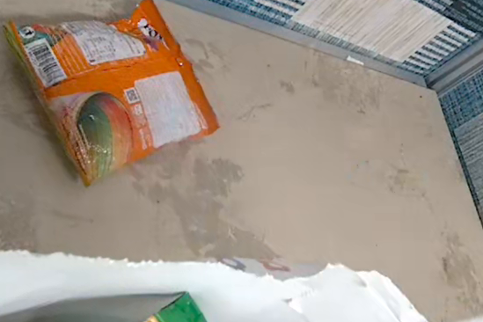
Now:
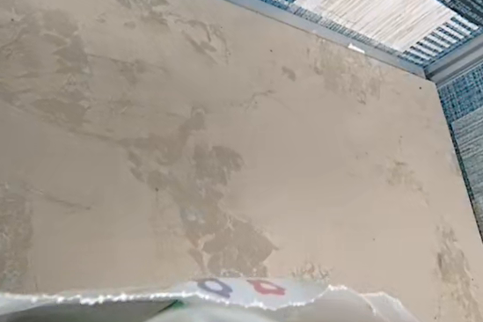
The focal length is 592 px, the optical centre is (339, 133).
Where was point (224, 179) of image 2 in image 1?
[225, 191]
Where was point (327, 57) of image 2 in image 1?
[325, 70]
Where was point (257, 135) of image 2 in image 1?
[256, 147]
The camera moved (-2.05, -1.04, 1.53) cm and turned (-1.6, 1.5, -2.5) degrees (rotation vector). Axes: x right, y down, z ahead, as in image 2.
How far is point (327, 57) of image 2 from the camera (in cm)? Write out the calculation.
Match in image 1: (325, 70)
Lens distortion: small, but non-square pixels can throw off triangulation
Depth ≈ 78.1 cm
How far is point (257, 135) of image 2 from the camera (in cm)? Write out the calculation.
Match in image 1: (256, 147)
Lens distortion: small
With the camera's turn undone = (256, 147) rotated by (1.6, -1.5, 2.5) degrees = (240, 127)
Parallax in x = 240 - 257 = -17 px
Pixels from centre = 240 - 339 = -99 px
Depth = (focal length × move right - pixels from centre × move ahead) / parallax = (592 × (-2.05) - (-99) × 1.53) / (-17) = (-1213.6 - (-151.47)) / (-17) = -1062.13 / (-17) = 62.5 cm
